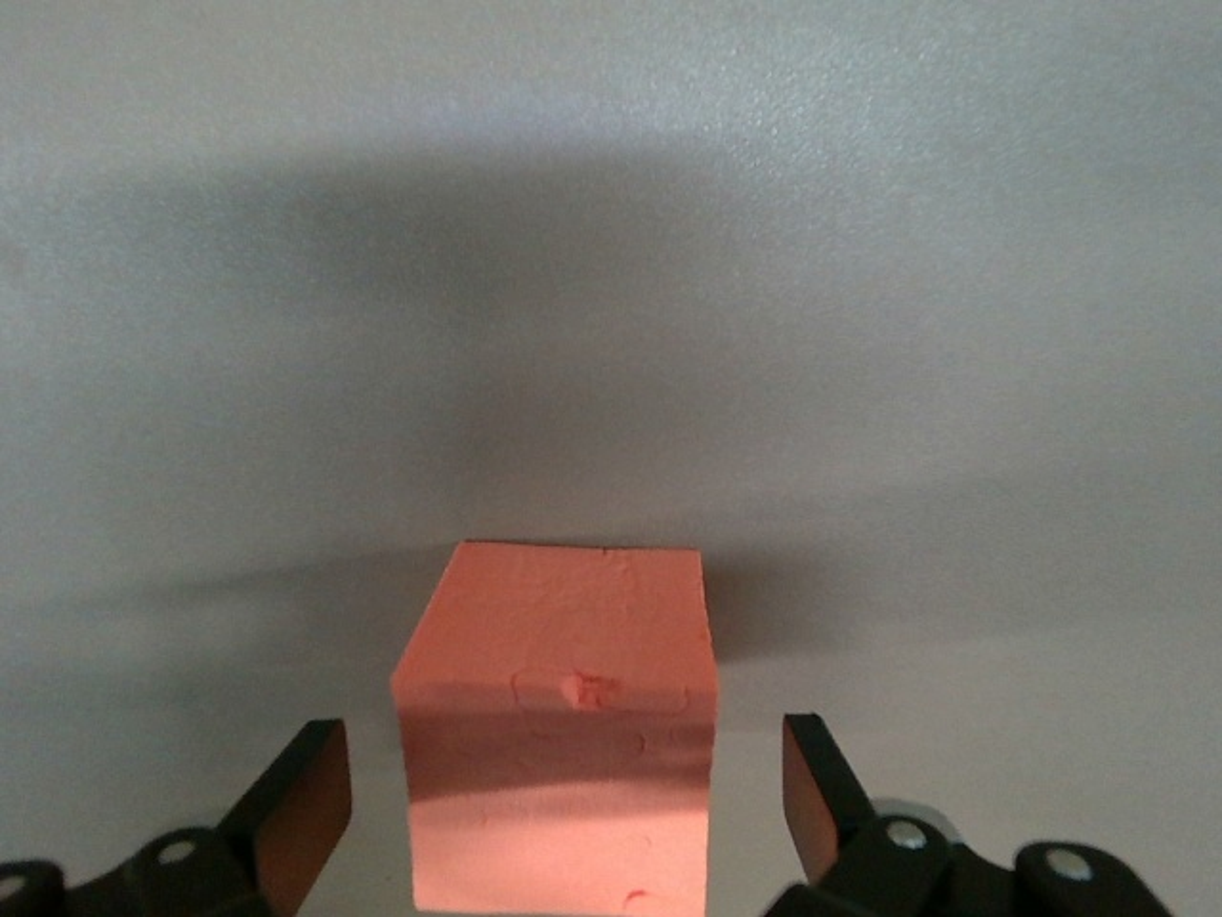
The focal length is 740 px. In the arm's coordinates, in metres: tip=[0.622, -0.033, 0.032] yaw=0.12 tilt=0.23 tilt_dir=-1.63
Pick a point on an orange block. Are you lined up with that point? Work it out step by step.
Orange block: at (552, 728)
Spot straight below the gripper: (567, 730)
Offset right in the image ≈ 0.000 m
Offset up in the image ≈ 0.020 m
Image right, in the arm's axes = (cos(yaw), sin(yaw)) = (cos(0.12), sin(0.12)) = (0.993, 0.120)
Image up, in the arm's axes = (-sin(yaw), cos(yaw)) = (-0.120, 0.993)
Move = offset right · image right + offset up · image up = 0.000 · (0.993, 0.120) + 0.020 · (-0.120, 0.993) = (-0.002, 0.020) m
Target = tip + move = (0.622, -0.033) + (-0.002, 0.020) = (0.620, -0.013) m
Length of the move = √((-0.002)² + 0.020²) = 0.02010 m
Lined up (within 0.02 m)? 0.02010 ≥ 0.02, so no
